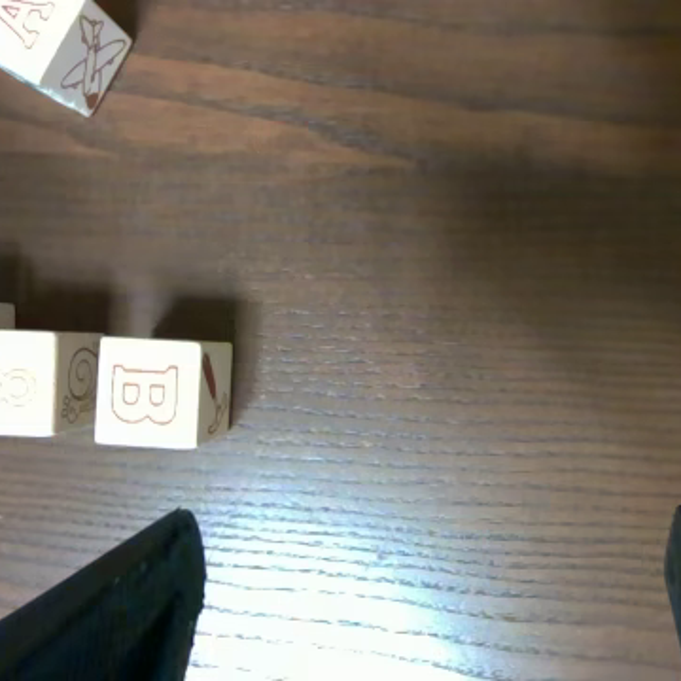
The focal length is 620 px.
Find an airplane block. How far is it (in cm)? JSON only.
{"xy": [23, 369], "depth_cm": 17.4}
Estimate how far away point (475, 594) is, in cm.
19.8
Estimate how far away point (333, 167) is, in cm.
20.2
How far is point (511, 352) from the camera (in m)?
0.199
